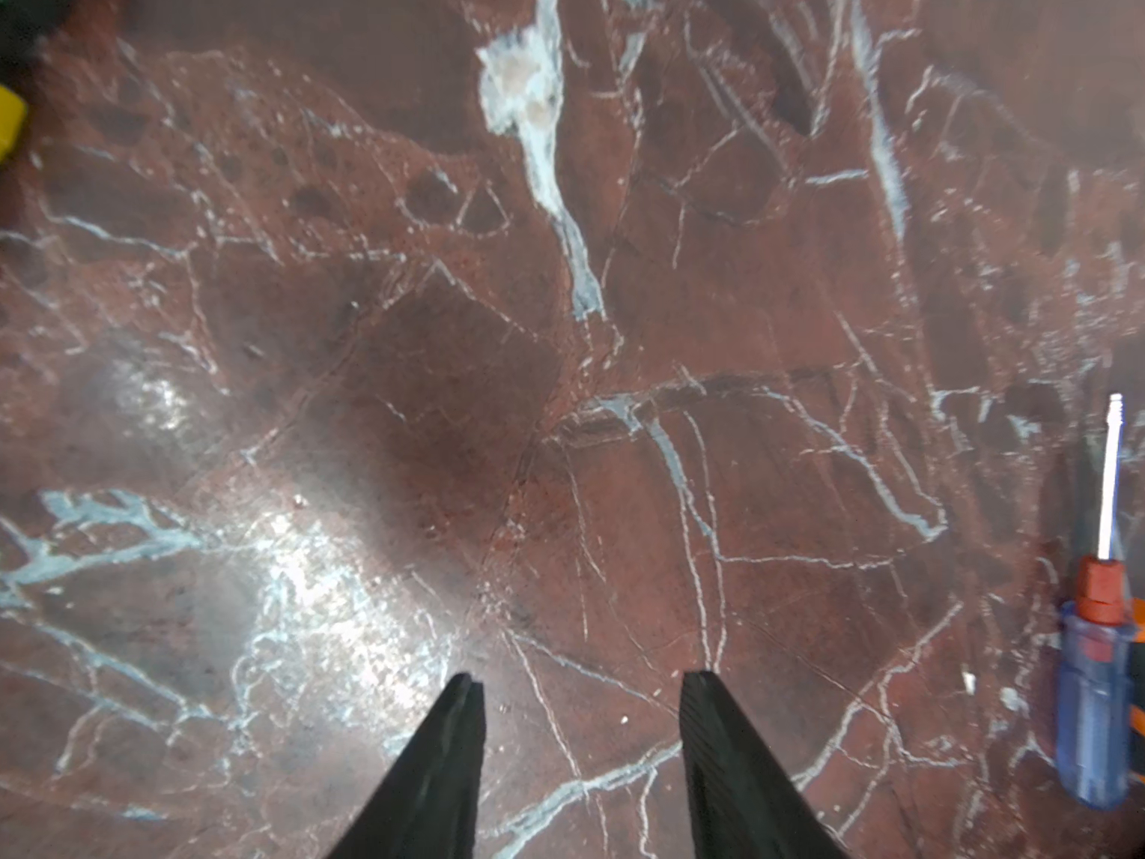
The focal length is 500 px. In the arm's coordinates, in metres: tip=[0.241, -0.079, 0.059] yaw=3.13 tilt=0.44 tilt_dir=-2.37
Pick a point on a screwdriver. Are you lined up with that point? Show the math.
Screwdriver: pixel (1094, 685)
Going straight down, the gripper lands at: (527, 572)
Gap right in the image: about 0.216 m
Gap up in the image: about -0.067 m
Image right, in the arm's axes = (cos(yaw), sin(yaw)) = (cos(3.13), sin(3.13)) = (-1.000, 0.012)
Image up, in the arm's axes = (-sin(yaw), cos(yaw)) = (-0.012, -1.000)
Move = gap right * image right + gap up * image up = 0.216 * (-1.000, 0.012) + (-0.067) * (-0.012, -1.000) = (-0.215, 0.070) m
Goal = tip + move = (0.241, -0.079) + (-0.215, 0.070) = (0.026, -0.009) m
Length of the move = sqrt((-0.215)^2 + 0.070^2) = 0.226 m
Lined up (within 0.02 m)? 0.226 >= 0.02, so no
